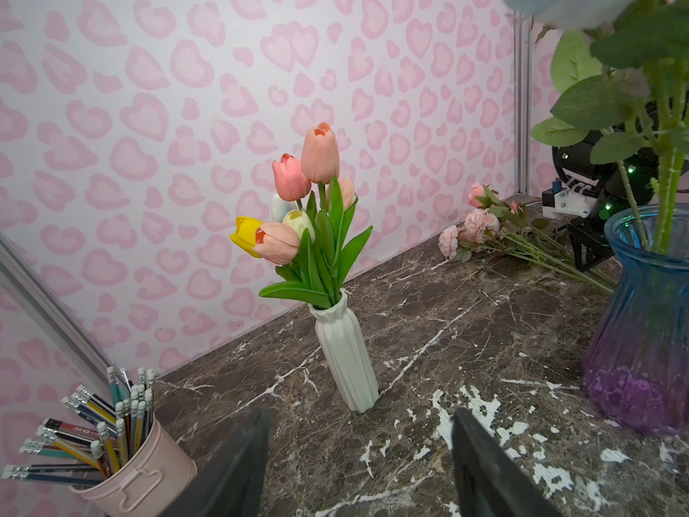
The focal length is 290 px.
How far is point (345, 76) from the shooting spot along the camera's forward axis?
2.096 feet

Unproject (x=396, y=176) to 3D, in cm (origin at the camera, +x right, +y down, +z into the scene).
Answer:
(13.8, -20.1, 75.5)

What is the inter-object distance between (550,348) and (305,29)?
2.304 ft

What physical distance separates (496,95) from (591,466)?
0.81 meters

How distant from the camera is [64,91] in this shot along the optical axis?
0.49 metres

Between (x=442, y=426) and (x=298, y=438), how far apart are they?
0.21 meters

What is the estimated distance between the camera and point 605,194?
0.40 m

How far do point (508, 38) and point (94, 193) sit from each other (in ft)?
3.30

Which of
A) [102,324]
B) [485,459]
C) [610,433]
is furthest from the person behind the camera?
[102,324]

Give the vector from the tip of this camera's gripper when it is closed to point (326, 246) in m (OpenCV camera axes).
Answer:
(-0.024, -0.062, 0.212)

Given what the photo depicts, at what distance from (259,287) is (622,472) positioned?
0.67 metres

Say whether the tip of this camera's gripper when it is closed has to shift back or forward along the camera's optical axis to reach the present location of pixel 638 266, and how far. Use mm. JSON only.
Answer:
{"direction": "forward", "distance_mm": 148}

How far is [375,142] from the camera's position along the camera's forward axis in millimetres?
708

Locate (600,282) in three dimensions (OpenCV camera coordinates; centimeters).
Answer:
(46.1, 4.0, 49.6)

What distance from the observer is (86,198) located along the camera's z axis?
0.55 metres

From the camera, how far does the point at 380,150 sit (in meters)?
0.72

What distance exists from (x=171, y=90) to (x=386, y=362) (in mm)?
600

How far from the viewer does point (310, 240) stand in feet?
0.97

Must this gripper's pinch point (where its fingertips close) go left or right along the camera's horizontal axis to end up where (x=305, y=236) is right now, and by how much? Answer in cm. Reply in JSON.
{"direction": "left", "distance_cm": 4.2}

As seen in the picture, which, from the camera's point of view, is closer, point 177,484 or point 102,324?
point 177,484

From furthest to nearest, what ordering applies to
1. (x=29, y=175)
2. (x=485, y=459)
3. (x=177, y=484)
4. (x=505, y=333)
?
(x=29, y=175) → (x=505, y=333) → (x=177, y=484) → (x=485, y=459)

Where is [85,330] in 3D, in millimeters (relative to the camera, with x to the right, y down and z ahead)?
(-516, 135, 608)

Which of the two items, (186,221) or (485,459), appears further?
(186,221)

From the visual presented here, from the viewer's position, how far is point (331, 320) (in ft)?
1.19

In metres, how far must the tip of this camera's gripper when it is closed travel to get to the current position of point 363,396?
0.35

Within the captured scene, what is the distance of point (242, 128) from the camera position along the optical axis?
0.60 m

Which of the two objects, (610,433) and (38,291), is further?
(38,291)
